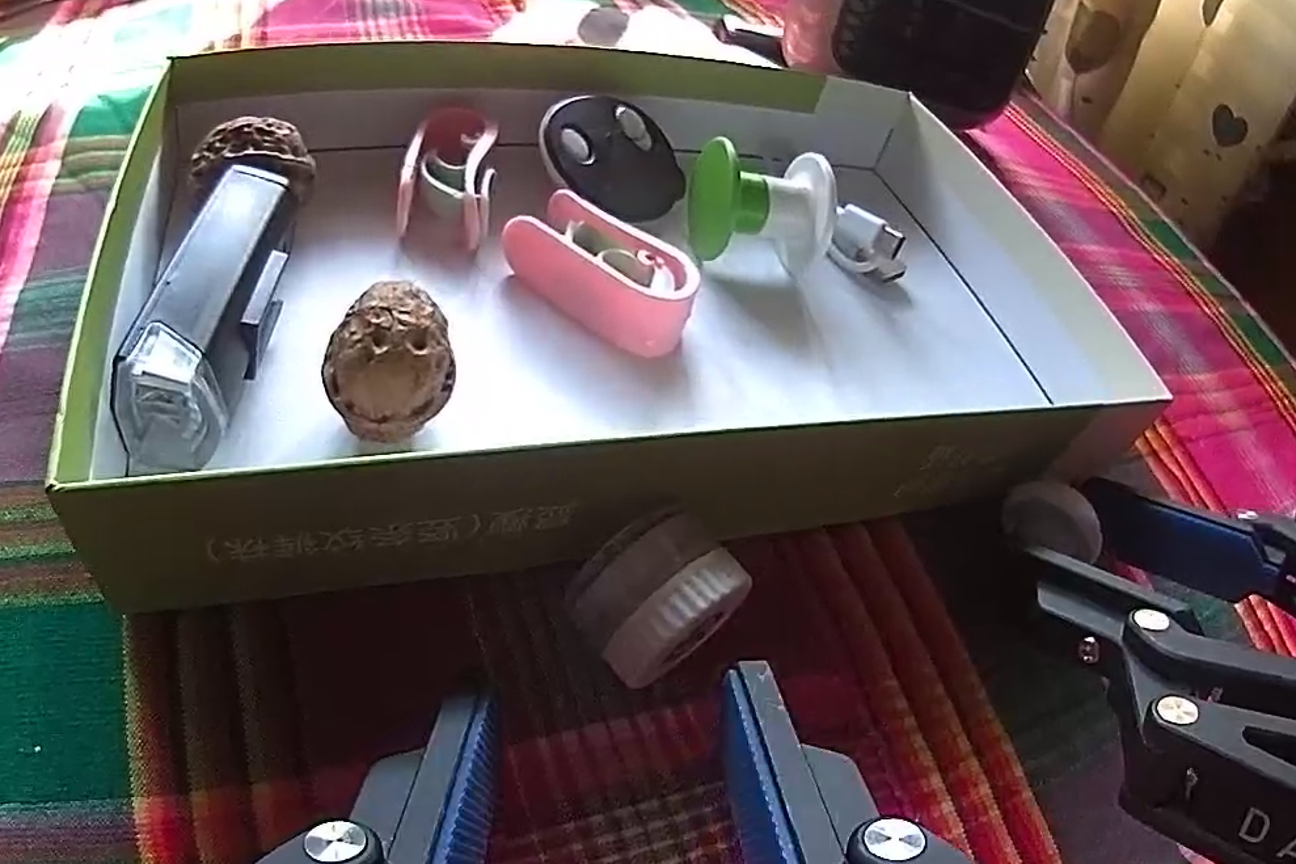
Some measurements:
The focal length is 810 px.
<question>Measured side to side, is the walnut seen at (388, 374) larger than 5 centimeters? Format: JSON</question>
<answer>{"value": false}</answer>
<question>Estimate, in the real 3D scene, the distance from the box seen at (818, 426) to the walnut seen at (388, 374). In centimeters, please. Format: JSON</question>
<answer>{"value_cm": 7.3}</answer>
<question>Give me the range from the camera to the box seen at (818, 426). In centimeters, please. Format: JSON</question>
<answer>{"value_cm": 13.0}</answer>
